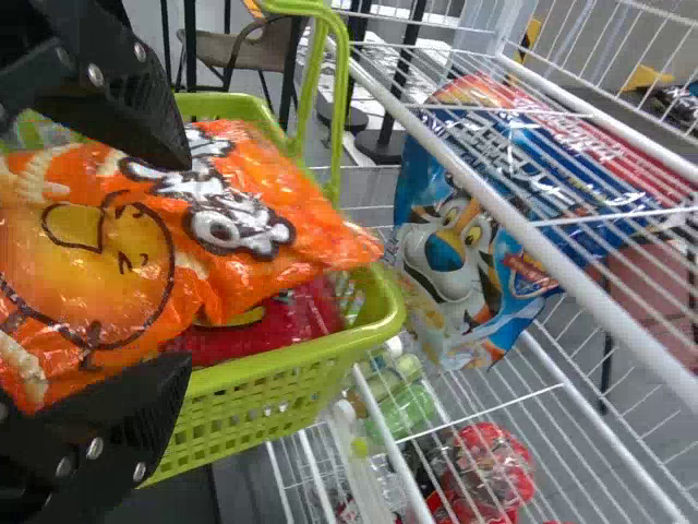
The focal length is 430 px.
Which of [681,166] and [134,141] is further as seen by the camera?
[681,166]

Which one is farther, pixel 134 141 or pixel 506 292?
pixel 506 292

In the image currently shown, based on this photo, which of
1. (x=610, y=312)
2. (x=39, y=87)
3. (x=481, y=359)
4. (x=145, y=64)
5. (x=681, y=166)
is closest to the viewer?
(x=39, y=87)

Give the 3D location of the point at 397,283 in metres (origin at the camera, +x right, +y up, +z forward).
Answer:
(0.053, -0.029, 0.526)

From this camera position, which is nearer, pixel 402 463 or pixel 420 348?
pixel 402 463

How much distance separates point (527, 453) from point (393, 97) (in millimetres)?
437

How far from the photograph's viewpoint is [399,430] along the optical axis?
0.662 m

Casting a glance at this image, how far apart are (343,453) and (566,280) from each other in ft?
1.877

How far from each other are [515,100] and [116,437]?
19.60 inches

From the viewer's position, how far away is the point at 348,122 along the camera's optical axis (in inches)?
102.96

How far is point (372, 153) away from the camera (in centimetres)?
240.5

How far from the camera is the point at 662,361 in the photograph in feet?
0.612

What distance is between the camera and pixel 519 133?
445 millimetres

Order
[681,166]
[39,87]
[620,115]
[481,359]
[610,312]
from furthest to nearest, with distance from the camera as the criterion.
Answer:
[620,115]
[481,359]
[681,166]
[610,312]
[39,87]

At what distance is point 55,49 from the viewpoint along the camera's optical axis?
8.9 cm

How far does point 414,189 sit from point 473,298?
151 mm

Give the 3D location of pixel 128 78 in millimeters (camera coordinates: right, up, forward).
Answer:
(-61, 50, 116)

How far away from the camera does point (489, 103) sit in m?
0.483

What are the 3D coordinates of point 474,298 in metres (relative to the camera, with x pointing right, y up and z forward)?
(0.127, -0.041, 0.450)

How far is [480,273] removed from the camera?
44.5 centimetres

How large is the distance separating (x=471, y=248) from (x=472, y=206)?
0.045 metres

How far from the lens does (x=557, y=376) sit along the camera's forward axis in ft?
1.730

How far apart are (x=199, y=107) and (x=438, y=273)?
1.090 ft
